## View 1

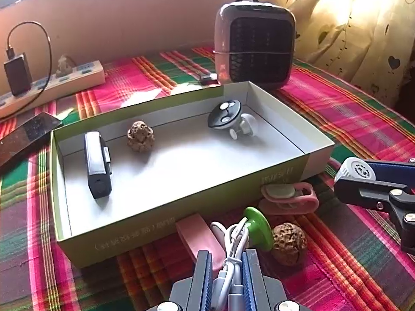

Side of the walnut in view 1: right.
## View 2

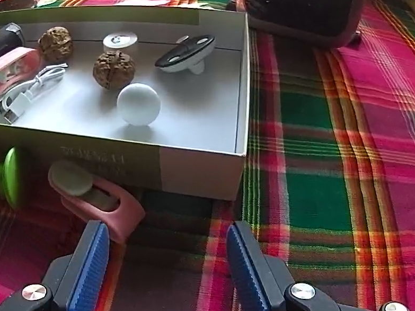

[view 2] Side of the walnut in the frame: left.
